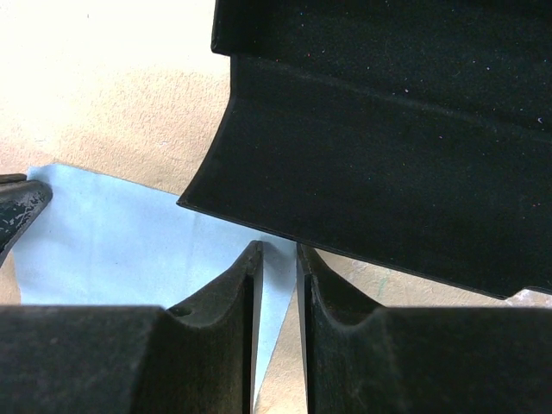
hmm, the light blue cloth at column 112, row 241... left of my hand or right?
=> left
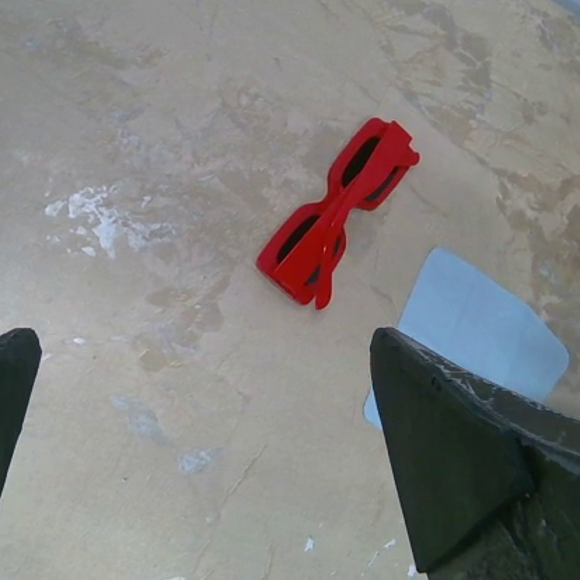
hmm, the light blue cloth at column 460, row 313... left of my hand or right?
=> right
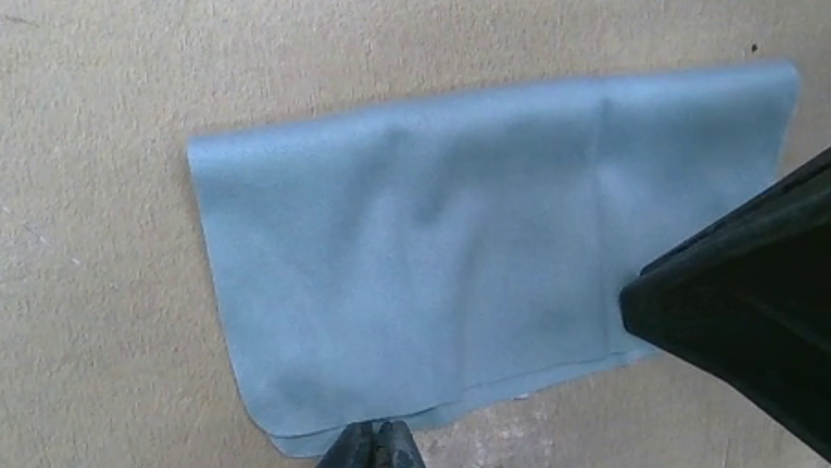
hmm, the light blue cloth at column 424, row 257... left of my hand or right?
=> right
